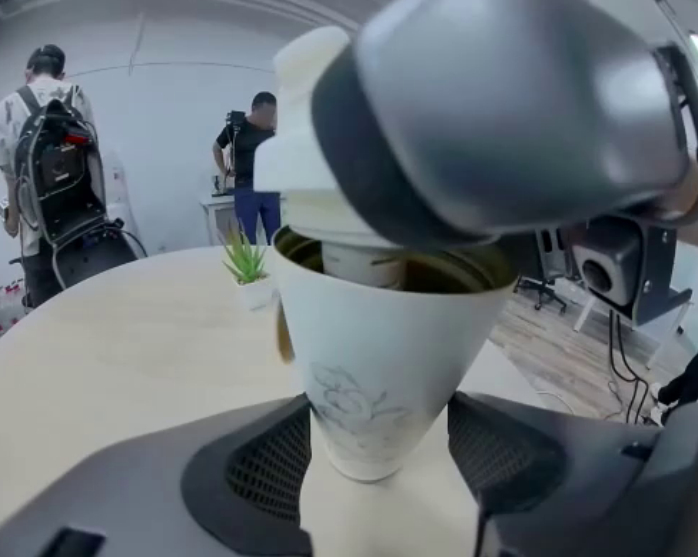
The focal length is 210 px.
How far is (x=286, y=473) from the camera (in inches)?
2.52

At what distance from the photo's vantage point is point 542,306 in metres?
1.86

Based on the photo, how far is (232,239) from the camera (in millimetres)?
279

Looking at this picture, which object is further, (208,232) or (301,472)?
(208,232)

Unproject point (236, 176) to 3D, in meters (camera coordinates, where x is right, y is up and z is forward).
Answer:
(-0.864, 0.777, 1.521)

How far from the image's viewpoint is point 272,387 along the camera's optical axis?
0.20 m

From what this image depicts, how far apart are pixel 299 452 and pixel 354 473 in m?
0.07

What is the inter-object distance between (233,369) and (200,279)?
0.28 meters

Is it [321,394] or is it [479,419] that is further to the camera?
[321,394]

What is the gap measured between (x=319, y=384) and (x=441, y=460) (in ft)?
0.47

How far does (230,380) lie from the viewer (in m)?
0.20

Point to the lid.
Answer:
(298, 132)

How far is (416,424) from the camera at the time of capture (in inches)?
3.11

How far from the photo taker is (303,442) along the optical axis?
0.257 feet

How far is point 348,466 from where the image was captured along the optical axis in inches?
4.21

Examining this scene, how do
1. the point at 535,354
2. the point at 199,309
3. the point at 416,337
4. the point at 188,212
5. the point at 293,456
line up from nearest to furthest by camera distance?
the point at 416,337 < the point at 293,456 < the point at 199,309 < the point at 535,354 < the point at 188,212

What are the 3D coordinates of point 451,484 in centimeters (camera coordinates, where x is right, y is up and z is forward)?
(7.3, -15.8, 11.1)

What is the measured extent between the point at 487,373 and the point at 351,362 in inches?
9.29
